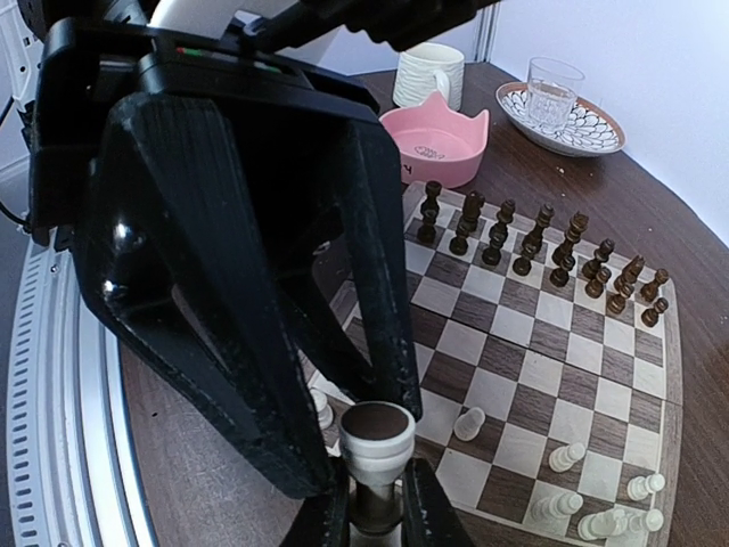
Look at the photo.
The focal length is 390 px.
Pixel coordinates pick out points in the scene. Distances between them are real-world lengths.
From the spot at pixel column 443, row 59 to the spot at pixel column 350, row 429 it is 0.547 metres.
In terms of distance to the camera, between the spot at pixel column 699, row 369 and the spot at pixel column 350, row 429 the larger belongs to the spot at pixel column 699, row 369.
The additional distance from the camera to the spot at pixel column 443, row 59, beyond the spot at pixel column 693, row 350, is 0.216 metres.
